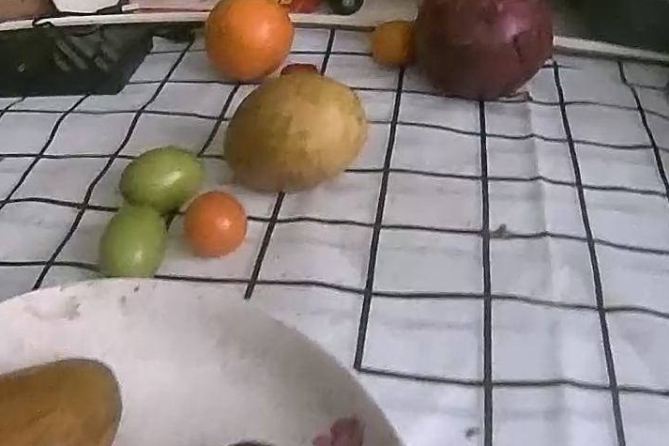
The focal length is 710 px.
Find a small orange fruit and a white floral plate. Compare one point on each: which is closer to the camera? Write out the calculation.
Small orange fruit: at (214, 222), depth ≈ 27.6 cm
White floral plate: at (207, 351), depth ≈ 22.7 cm
Comparison: 22.7 < 27.6
Closer to the camera: white floral plate
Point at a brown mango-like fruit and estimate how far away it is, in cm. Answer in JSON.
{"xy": [15, 436], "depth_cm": 17.4}
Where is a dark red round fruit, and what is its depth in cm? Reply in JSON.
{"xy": [484, 32], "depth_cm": 34.5}
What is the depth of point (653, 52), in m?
0.412
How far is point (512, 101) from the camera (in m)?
0.388
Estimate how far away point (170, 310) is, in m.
0.229
